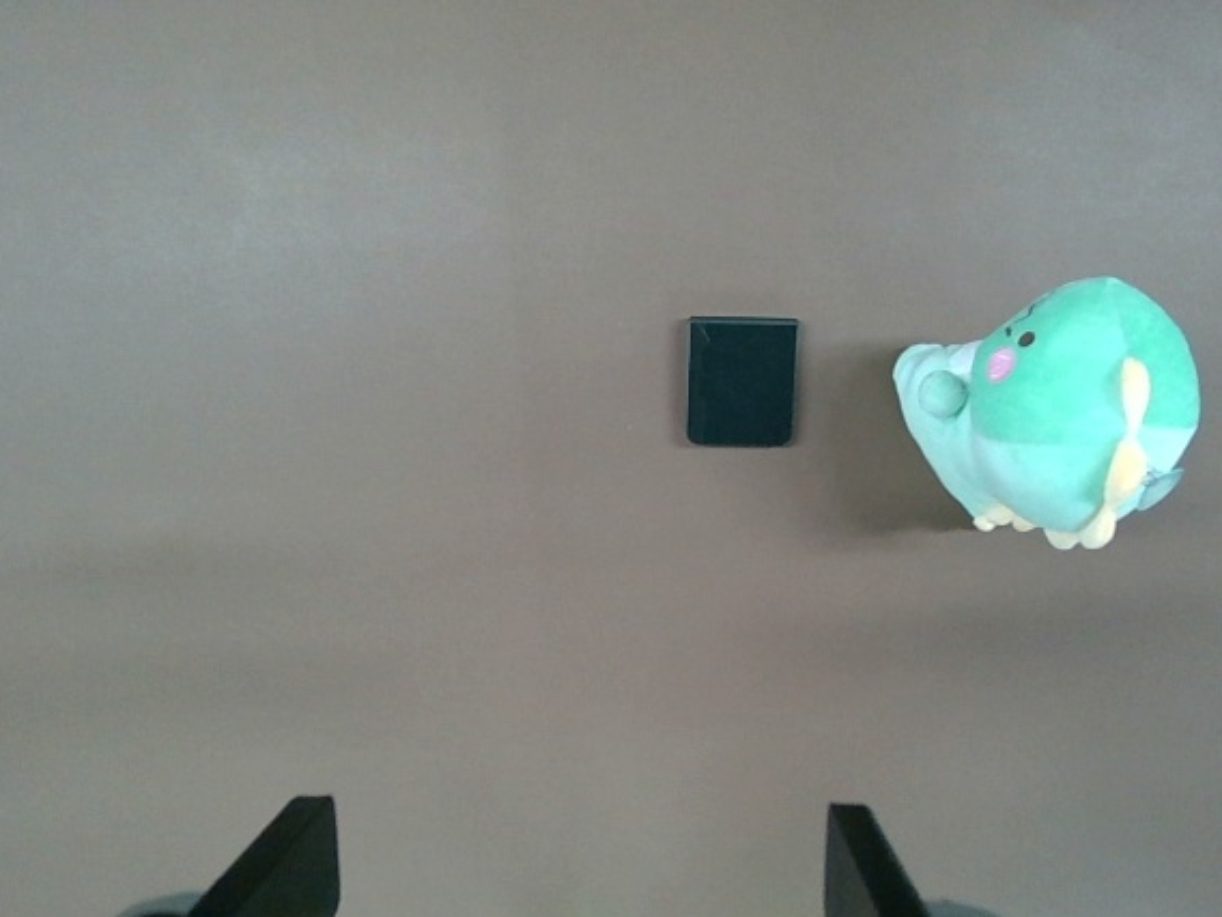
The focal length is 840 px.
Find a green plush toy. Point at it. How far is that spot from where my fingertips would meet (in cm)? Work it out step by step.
Where the fingertips would meet: at (589, 823), depth ≈ 16.4 cm
Green plush toy: at (1057, 420), depth ≈ 39.3 cm
Forward = object depth - fingertip depth = 39.3 - 16.4 = 22.9 cm
Right of the fingertips ≈ 20.7 cm
Down from the fingertips ≈ -10.7 cm
Total distance = √(forward² + right² + down²) = √(22.9² + 20.7² + (-10.7)²) = 32.7 cm
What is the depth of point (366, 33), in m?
0.52
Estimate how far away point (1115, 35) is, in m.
0.51
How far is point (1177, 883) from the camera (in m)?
0.65
